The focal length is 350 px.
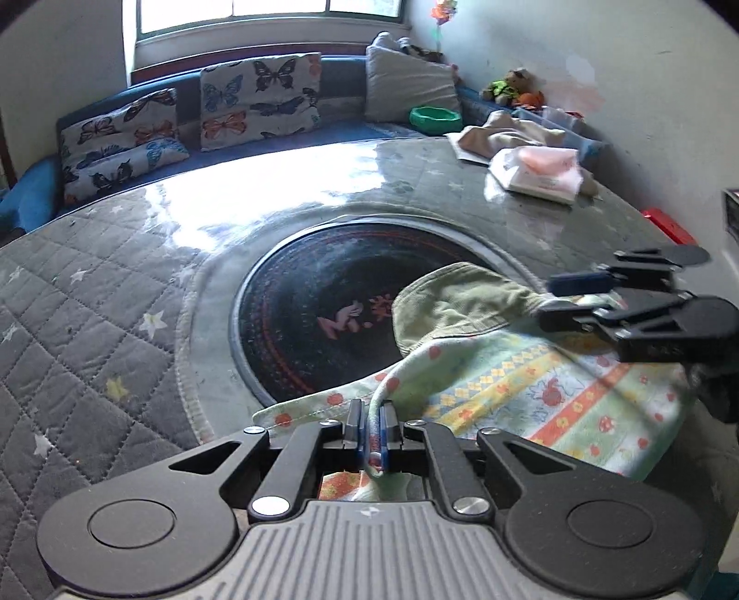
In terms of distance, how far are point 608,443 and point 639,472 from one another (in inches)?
1.11

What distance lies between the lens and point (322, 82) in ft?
4.77

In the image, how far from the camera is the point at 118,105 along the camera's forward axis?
100.6cm

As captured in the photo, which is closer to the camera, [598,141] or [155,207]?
[155,207]

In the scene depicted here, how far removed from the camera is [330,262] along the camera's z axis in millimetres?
286

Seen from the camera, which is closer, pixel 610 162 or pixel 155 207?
pixel 155 207

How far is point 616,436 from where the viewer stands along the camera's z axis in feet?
0.49

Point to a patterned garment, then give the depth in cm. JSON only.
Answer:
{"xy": [545, 393], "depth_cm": 17.7}

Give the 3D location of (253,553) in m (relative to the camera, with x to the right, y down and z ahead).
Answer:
(-0.019, 0.038, 0.045)

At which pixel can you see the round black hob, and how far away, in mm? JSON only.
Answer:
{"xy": [324, 305], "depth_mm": 252}

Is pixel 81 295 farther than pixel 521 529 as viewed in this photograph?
Yes

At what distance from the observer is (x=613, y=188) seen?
1336mm

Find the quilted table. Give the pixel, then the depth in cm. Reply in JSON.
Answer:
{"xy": [93, 286], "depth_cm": 23.9}

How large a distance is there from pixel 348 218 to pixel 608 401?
0.28m

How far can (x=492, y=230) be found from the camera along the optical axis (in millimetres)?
348

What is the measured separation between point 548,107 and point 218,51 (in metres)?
1.79

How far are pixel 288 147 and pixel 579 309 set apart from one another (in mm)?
1418

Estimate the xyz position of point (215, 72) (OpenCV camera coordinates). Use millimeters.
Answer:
(-718, -1167, 1143)

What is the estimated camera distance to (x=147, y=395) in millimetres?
183

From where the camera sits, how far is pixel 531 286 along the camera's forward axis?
0.951ft
